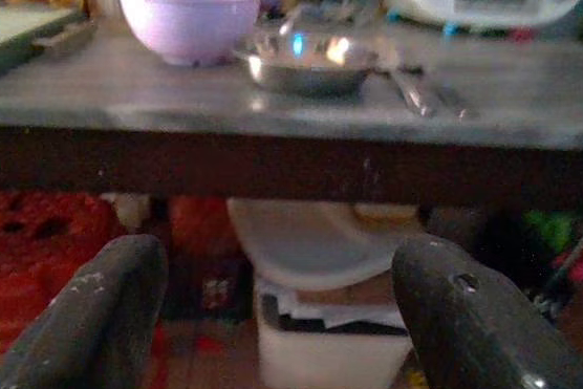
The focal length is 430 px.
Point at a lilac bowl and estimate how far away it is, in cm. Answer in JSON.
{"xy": [188, 20], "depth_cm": 37.0}
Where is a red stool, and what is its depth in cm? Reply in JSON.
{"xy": [0, 266], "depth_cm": 51.9}
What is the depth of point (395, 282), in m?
0.10
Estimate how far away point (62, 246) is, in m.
0.55
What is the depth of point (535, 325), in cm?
6.3
